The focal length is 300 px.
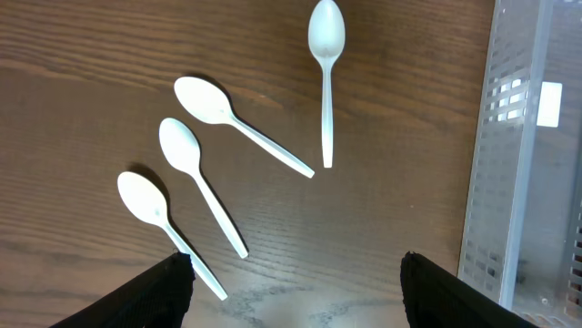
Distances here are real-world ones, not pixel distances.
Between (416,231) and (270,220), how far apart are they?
0.504 ft

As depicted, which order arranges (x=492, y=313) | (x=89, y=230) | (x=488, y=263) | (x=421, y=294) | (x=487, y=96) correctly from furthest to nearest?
1. (x=89, y=230)
2. (x=487, y=96)
3. (x=488, y=263)
4. (x=421, y=294)
5. (x=492, y=313)

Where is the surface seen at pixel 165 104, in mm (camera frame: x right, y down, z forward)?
(-137, -64, 316)

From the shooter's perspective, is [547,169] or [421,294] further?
[547,169]

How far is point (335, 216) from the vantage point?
12.22 inches

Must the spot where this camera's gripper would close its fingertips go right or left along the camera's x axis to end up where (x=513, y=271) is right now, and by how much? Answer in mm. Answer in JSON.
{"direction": "right", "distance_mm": 167}

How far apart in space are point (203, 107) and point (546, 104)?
353 mm

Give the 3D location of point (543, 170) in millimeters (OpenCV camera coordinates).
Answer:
(258, 7, 301)

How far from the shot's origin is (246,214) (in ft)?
1.029

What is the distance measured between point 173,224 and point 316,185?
0.160 meters

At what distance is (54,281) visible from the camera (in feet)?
1.056

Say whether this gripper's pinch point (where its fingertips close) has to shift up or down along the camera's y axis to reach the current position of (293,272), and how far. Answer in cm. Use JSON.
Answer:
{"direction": "down", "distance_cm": 8.1}

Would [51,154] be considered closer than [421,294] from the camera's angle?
No

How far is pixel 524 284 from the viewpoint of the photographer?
0.993ft

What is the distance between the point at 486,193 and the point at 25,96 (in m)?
0.487

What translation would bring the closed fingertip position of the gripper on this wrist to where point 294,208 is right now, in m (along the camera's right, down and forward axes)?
(0.002, 0.012, 0.217)

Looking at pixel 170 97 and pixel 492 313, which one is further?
pixel 170 97

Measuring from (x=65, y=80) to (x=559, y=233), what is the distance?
549 millimetres

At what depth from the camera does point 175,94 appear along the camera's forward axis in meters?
0.315

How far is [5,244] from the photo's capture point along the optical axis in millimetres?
324

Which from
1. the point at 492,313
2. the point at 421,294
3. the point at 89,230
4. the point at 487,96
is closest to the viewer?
the point at 492,313

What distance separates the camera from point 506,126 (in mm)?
250

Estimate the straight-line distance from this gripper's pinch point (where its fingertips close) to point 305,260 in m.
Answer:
0.227

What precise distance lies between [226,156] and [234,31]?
0.133m

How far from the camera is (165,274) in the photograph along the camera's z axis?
0.082 m

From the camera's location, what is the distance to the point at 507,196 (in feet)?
0.759

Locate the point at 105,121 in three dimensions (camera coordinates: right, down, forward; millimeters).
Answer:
(-204, -46, 318)
